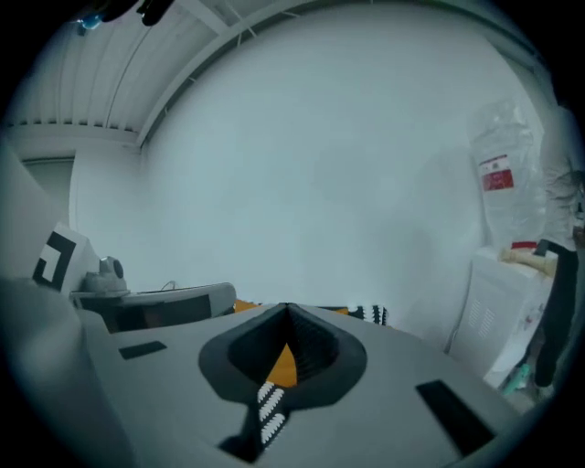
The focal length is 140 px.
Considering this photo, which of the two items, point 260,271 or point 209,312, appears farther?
point 260,271

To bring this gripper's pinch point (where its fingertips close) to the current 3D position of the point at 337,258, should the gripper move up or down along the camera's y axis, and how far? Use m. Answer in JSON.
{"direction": "down", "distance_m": 0.045}

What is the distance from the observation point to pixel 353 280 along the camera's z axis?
1.766 ft

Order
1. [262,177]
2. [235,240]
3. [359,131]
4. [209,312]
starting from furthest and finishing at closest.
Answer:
[235,240] > [262,177] > [359,131] > [209,312]

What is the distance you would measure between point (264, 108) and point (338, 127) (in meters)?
0.420

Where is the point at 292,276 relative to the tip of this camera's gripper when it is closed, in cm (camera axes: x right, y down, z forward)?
(1.1, 14.6, 53.4)

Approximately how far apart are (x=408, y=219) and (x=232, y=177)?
33.66 inches

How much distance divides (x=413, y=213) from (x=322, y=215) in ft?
1.192

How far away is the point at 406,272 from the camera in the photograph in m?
0.450

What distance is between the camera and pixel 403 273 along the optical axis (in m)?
0.454

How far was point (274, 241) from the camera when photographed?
2.141ft

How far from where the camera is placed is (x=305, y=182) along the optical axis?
56.3 cm

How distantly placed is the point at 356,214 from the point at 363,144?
283 millimetres

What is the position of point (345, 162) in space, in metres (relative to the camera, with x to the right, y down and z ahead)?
(0.214, -0.289, 0.492)

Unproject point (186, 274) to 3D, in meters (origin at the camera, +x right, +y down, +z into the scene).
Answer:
(-0.948, 0.357, 1.032)

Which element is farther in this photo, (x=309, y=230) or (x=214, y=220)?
(x=214, y=220)

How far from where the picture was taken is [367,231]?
0.498 m

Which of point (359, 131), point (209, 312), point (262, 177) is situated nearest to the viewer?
point (209, 312)

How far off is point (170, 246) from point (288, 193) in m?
1.311

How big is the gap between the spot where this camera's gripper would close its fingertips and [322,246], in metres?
0.485

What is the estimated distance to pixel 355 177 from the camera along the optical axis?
1.607 ft

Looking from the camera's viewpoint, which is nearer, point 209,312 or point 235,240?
point 209,312

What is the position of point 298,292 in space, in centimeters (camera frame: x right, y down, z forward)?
(3.1, 27.8, 64.0)

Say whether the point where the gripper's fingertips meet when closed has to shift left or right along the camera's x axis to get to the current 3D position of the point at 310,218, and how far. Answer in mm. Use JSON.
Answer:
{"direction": "right", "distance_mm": 84}

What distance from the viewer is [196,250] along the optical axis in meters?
0.908

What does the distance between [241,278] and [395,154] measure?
963 mm

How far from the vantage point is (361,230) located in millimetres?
507
